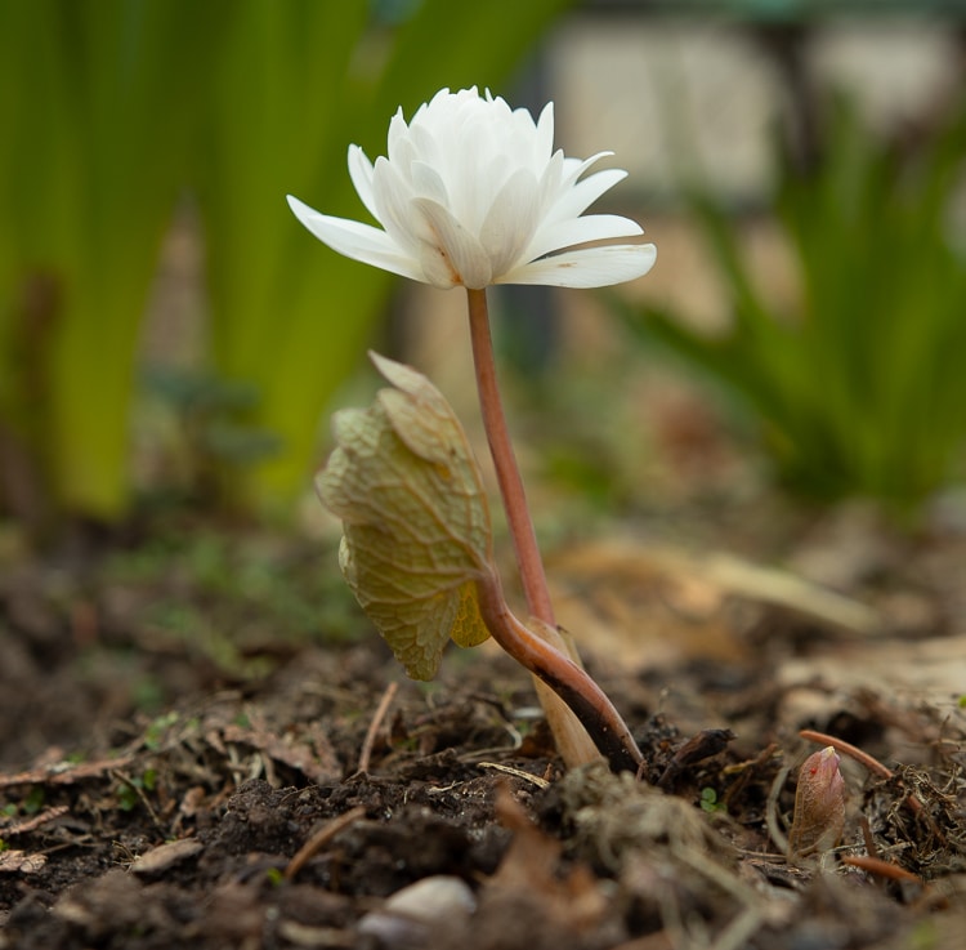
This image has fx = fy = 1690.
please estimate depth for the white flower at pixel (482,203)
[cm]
It's roughly 21.5 centimeters from the lens.

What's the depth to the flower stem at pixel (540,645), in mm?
About 223 millimeters from the camera.

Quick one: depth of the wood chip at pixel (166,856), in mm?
The wood chip at pixel (166,856) sits about 226 millimeters away.

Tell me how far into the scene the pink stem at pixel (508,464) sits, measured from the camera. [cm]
Maybe 22.8 centimeters.

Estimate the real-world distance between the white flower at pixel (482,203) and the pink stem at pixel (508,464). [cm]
3.6 centimeters

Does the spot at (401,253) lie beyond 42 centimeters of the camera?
No

